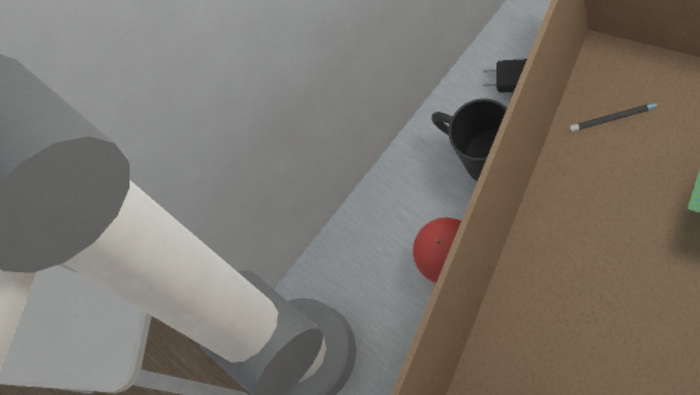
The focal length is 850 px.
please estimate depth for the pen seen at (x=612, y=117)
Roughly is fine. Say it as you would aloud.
Thirty-eight inches
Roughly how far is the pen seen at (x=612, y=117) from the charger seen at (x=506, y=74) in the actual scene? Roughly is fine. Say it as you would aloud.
Five inches
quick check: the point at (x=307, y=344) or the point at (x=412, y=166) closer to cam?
The point at (x=307, y=344)
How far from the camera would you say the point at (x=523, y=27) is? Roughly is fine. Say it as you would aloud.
Forty-one inches
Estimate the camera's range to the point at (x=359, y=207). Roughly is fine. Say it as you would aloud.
Forty-one inches
